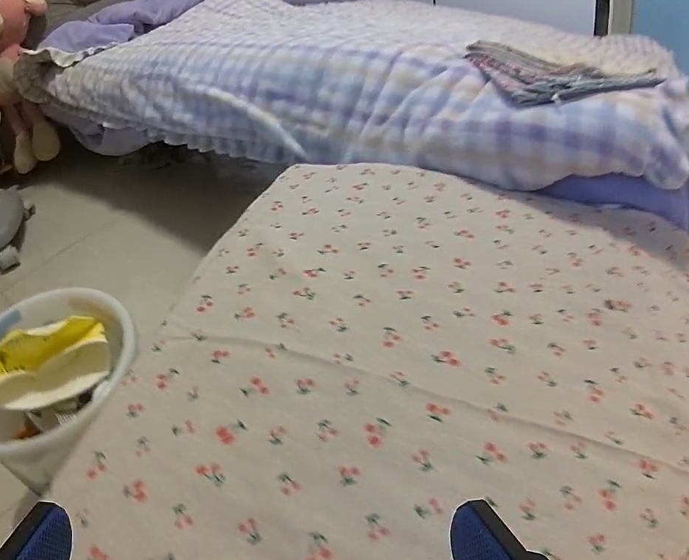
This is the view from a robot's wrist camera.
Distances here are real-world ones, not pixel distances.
d(the spot at pixel (x=164, y=218), the spot at pixel (x=147, y=163)): 14 inches
depth reading for the spot at pixel (x=23, y=293): 34 inches
the spot at pixel (x=592, y=268) camera range: 15 inches
the spot at pixel (x=568, y=144) z-depth: 17 inches
